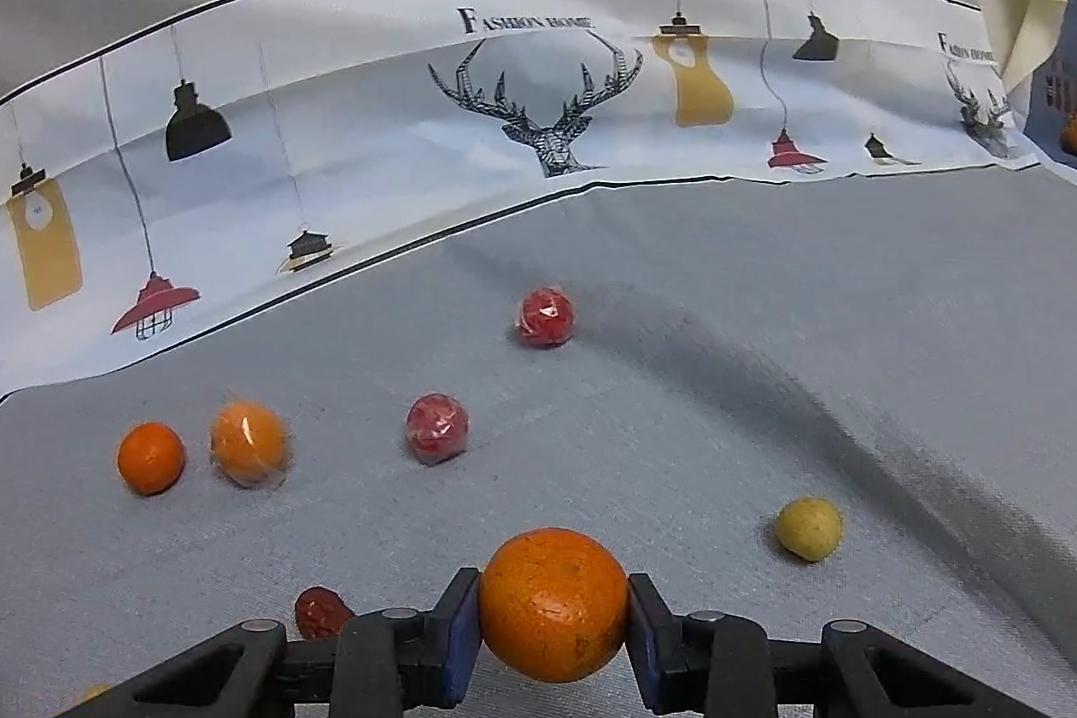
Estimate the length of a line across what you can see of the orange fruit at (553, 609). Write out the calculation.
True size ~ 3.2 cm
Endpoints: (553, 528), (553, 681)
Size in the image = 681 - 528 = 153 px
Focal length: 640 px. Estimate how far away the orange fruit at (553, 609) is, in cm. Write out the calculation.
Distance = focal length * true size / size in the image = 640 * 3.2 / 153 = 13.4 cm
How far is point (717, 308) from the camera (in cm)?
34.2
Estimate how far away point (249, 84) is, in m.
0.411
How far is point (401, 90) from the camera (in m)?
0.460
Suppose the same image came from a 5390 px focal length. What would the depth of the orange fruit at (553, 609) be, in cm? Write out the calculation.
Distance = focal length * true size / size in the image = 5390 * 3.2 / 153 = 112.7 cm
